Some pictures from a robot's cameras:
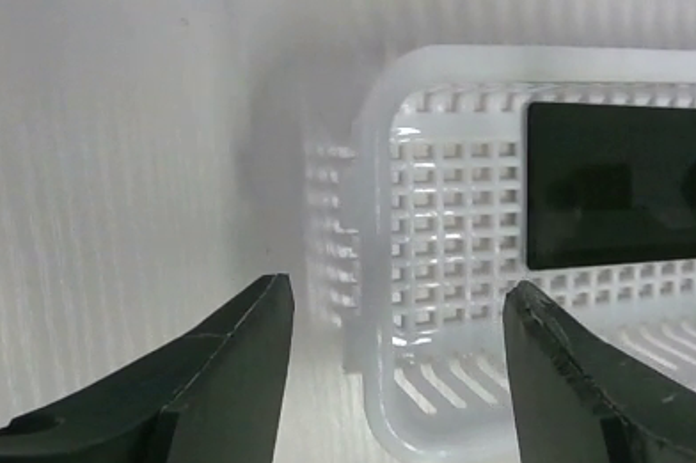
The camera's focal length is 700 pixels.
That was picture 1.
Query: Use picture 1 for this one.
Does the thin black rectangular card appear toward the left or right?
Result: right
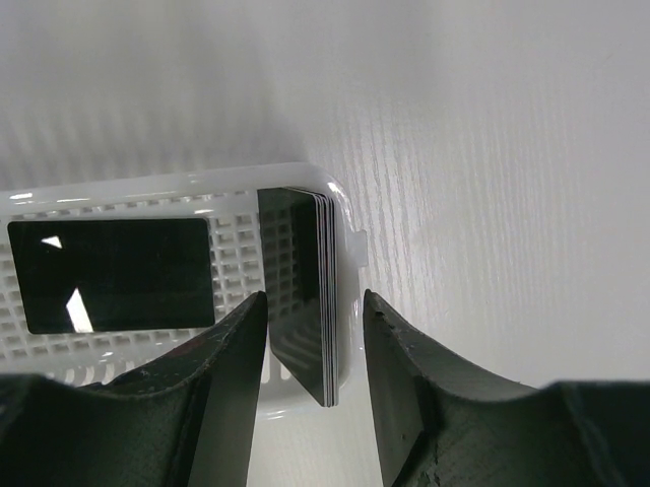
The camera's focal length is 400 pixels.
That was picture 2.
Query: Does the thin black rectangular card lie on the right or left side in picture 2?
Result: left
